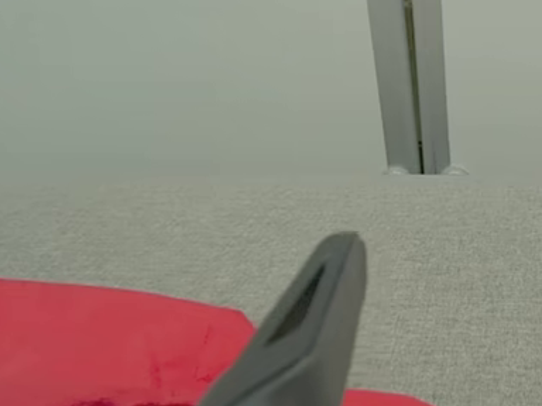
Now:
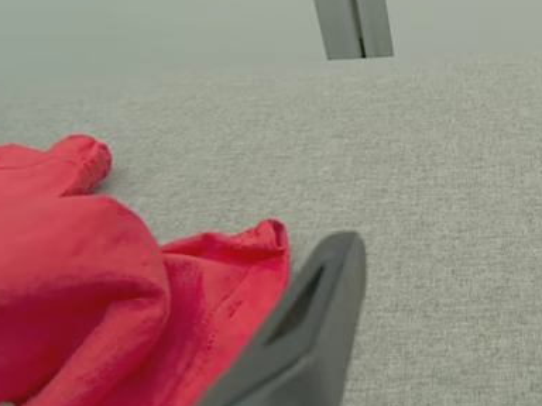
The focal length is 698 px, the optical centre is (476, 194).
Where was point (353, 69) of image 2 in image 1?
[422, 189]
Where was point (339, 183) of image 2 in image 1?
[412, 309]
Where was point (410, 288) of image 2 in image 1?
out of view
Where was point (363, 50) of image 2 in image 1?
[420, 155]
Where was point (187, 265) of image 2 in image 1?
hidden
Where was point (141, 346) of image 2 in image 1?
out of view
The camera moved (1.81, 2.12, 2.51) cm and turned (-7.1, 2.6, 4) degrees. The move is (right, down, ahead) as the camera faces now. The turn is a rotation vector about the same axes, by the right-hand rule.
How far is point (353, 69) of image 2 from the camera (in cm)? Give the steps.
Same point in image 1: (422, 189)
Lens distortion: small
With the camera's turn undone = (422, 189) rotated by (7.1, -2.6, -4) degrees = (386, 107)
Disparity in y = 107 − 69 = 38 px
Pixels from centre = 107 − 194 = -87 px
Depth = (focal length × move down − pixels from centre × move ahead) ÷ disparity = (698 × 2.12 − (-87) × 2.51) ÷ 38 = (1479.76 − (-218.37)) ÷ 38 = 1698.13 ÷ 38 = 44.7 cm
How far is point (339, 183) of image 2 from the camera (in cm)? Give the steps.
Same point in image 1: (412, 309)
Lens distortion: small
With the camera's turn undone = (412, 309) rotated by (7.1, -2.6, -4) degrees = (386, 227)
Disparity in x = 386 − 339 = 47 px
Pixels from centre = 386 − 476 = -90 px
Depth = (focal length × move right − pixels from centre × move ahead) ÷ disparity = (698 × 1.81 − (-90) × 2.51) ÷ 47 = (1263.38 − (-225.9)) ÷ 47 = 1489.28 ÷ 47 = 31.7 cm
